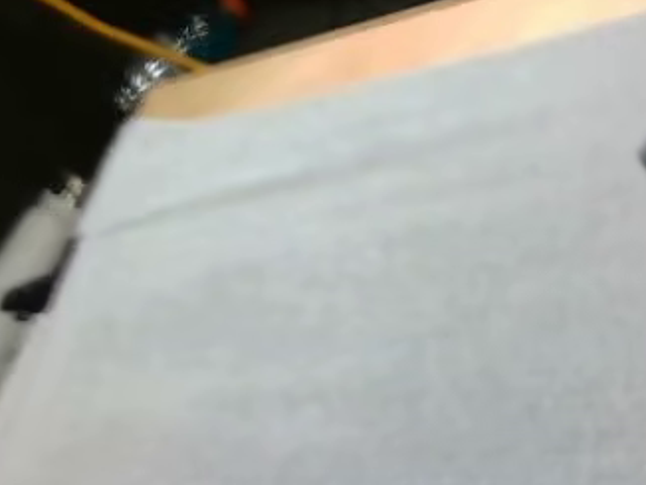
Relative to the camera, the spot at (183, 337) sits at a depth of 77 cm.
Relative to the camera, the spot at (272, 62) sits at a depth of 91 cm.
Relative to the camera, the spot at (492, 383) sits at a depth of 59 cm.
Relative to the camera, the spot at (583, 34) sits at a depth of 70 cm.
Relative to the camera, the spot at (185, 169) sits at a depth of 90 cm.
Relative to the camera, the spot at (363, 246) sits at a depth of 72 cm.
